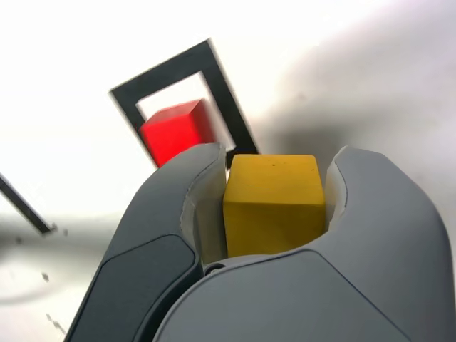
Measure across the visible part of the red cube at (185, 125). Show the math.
Actual span ~ 5.2 cm
Edges: (147, 144), (207, 116)
Span in pixels = sqrt((207 - 147)**2 + (144 - 116)**2) = 66 px
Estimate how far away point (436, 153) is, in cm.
22.3
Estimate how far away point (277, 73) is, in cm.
21.0
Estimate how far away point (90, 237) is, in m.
0.327
